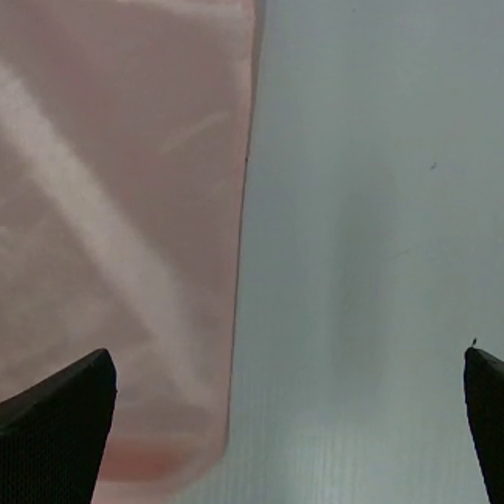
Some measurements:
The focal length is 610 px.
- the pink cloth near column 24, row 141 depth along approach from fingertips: 17.7 centimetres.
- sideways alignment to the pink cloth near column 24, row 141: Left by 13.9 centimetres.
